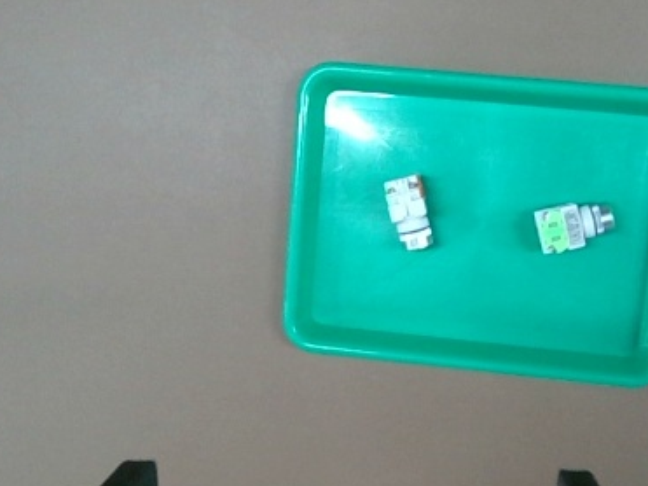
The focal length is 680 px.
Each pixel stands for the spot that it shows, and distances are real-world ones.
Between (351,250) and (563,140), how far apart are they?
21.0 centimetres

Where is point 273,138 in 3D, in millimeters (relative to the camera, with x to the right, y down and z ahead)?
(-44, -93, 617)

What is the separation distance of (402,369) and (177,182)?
268 mm

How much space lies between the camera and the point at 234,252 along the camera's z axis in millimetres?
636

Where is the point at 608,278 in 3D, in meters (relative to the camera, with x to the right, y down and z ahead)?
(0.251, 0.031, 0.573)

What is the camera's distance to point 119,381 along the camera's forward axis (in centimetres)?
67.3

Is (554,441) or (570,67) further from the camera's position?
(554,441)

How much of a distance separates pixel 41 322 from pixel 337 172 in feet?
1.061

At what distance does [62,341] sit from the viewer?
0.679 meters

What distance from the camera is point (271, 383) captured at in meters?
0.644

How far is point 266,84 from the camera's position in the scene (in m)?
0.612

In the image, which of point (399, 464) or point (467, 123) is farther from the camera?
point (399, 464)

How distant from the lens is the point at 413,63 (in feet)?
1.922

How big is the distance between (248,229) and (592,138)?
1.037 ft

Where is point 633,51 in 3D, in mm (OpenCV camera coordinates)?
(261, -162, 548)

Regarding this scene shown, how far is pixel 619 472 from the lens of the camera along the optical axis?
0.592 meters

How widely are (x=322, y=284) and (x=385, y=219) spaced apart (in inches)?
3.27

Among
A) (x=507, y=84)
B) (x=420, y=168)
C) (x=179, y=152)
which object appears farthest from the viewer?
(x=179, y=152)

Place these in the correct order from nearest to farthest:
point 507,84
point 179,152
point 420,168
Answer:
point 507,84 < point 420,168 < point 179,152

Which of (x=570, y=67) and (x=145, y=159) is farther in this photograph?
(x=145, y=159)

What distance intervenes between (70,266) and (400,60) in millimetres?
363

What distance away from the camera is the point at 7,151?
66.5cm

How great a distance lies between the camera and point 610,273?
1.876 ft
